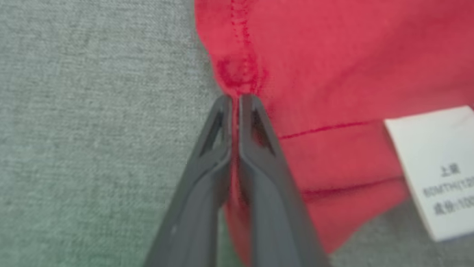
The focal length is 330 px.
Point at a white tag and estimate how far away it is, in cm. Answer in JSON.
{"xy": [442, 138], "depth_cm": 9.8}
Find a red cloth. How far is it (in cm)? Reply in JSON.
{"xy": [344, 17], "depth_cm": 11.5}
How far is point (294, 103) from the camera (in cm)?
10.8
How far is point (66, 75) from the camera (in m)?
0.106
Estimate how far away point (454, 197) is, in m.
0.089
